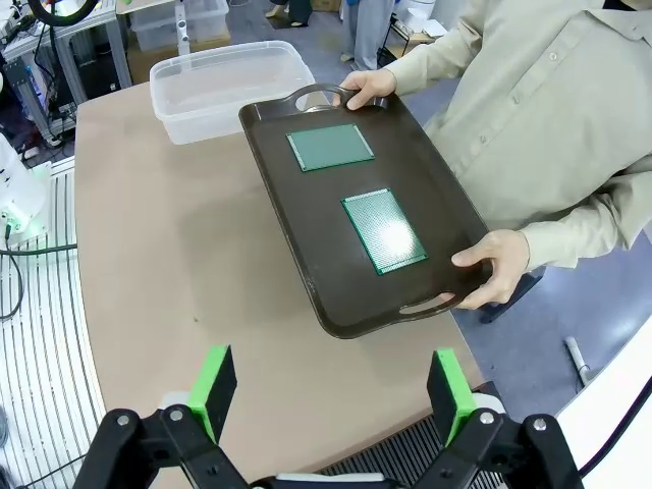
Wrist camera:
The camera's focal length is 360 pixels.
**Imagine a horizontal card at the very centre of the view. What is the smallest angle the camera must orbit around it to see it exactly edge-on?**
61 deg

